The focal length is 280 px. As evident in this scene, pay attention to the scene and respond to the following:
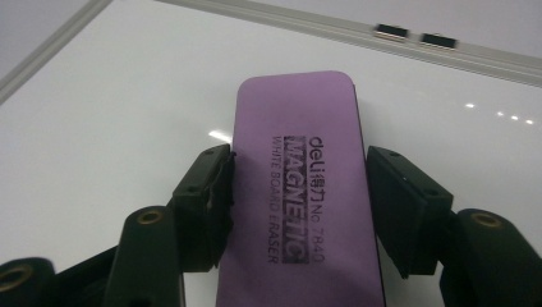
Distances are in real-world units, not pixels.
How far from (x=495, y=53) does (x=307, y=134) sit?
0.417ft

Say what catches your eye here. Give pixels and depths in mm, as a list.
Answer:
- whiteboard eraser [301,192]: 85 mm

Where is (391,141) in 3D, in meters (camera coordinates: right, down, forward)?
(0.058, -0.006, 0.132)

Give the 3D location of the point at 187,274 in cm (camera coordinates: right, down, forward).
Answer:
(-3.1, 4.4, 10.1)

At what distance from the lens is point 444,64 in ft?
0.480

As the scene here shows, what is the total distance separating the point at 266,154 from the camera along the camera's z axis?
9.2 cm

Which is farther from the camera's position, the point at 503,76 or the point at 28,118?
the point at 28,118

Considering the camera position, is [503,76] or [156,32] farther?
[156,32]

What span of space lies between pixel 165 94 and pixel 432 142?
0.480 feet

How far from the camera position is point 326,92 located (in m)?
0.099

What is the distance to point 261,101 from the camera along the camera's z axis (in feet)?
0.331

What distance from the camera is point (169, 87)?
0.550ft

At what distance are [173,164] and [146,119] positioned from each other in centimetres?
3.6

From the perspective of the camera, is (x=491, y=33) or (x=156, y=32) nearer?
(x=491, y=33)

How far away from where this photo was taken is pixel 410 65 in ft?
0.491

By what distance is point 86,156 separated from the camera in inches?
6.02

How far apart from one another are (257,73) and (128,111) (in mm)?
79

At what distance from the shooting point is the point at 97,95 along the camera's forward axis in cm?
17.3
